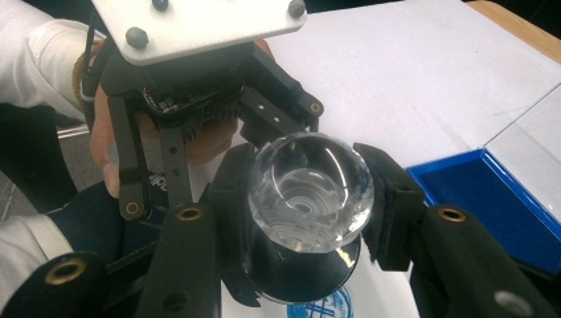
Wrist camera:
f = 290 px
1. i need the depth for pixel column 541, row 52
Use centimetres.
Looks like 42.1 cm.
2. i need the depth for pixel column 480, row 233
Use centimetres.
Looks like 6.2 cm.
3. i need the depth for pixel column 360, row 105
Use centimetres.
Looks like 32.2 cm.
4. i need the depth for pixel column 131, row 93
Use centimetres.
Looks like 12.7 cm.
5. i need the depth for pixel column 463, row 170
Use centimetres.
Looks like 24.9 cm.
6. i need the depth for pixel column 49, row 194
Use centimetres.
Looks like 38.0 cm.
